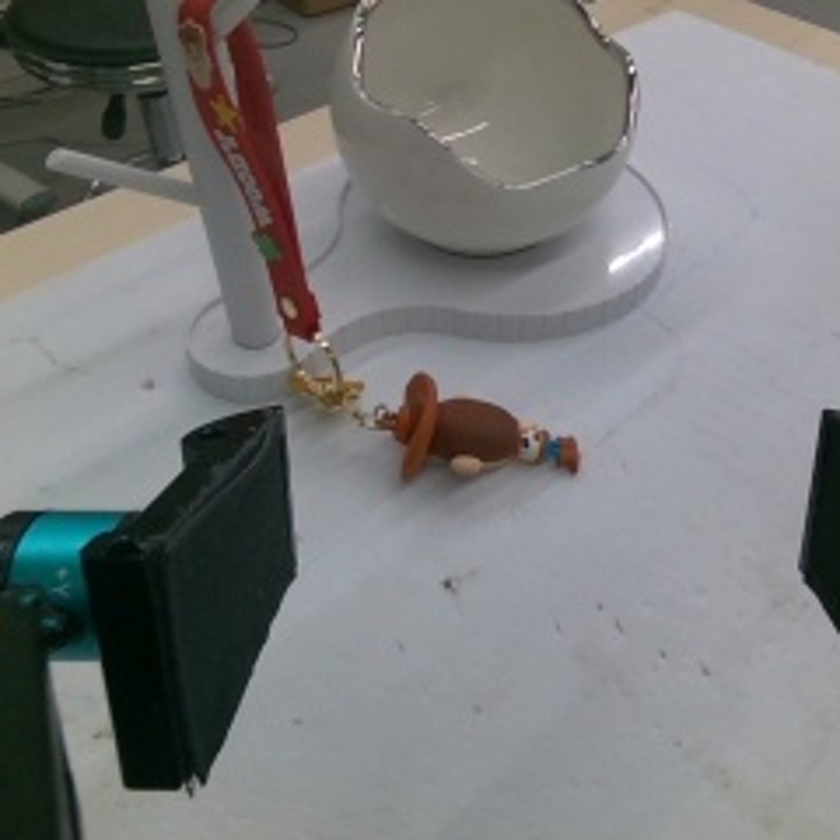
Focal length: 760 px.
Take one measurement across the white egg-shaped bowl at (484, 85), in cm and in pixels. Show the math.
True size ≈ 12.7 cm
Edges: (334, 127), (631, 127)
Size in the image = 631 - 334 = 297 px
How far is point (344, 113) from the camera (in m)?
0.310
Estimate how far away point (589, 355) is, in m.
0.338
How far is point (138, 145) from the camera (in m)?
1.470
